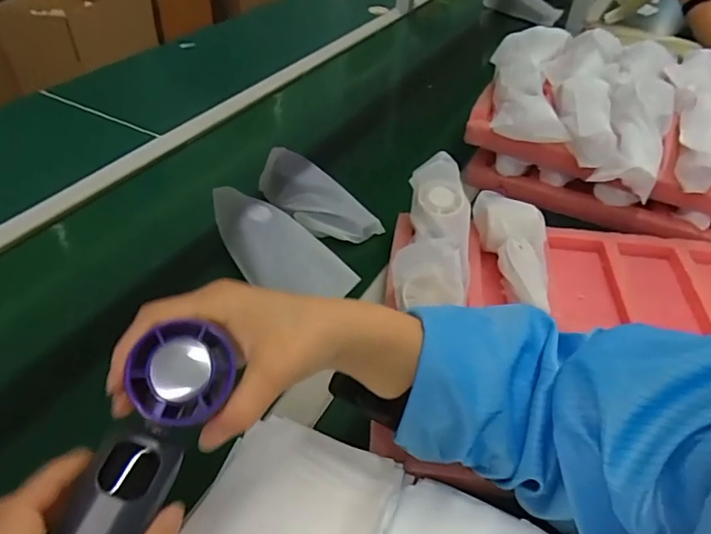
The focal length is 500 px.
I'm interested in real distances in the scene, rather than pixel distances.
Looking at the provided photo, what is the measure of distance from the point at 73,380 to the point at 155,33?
2.302m

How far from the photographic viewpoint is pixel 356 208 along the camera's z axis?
2.092 ft

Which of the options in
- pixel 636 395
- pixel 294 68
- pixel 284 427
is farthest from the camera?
pixel 294 68

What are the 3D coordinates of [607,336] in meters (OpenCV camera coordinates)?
(0.172, 0.047, 0.345)

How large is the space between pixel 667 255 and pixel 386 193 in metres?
0.910

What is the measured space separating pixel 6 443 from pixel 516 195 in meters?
0.645

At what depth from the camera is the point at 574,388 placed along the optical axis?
0.314 m

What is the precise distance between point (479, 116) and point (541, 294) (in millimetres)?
285

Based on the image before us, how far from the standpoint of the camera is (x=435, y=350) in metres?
0.335

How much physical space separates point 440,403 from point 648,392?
4.81 inches

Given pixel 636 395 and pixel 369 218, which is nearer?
pixel 636 395

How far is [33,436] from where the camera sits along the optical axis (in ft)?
1.536

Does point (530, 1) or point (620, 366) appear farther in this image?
point (530, 1)

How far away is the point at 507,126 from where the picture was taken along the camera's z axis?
618 mm

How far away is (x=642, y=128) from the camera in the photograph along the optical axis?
0.613 m

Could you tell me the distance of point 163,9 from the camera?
7.611 feet

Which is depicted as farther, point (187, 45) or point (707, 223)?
point (187, 45)

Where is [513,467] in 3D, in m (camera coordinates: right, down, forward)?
(0.108, 0.137, 0.346)

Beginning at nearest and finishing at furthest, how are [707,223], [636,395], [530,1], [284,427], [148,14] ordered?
[636,395]
[284,427]
[707,223]
[530,1]
[148,14]

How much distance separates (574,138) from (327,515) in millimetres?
500

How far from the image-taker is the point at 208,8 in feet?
8.234

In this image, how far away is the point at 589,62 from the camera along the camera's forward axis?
725 millimetres

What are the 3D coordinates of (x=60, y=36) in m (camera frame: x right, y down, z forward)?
(-1.054, -0.823, 1.804)
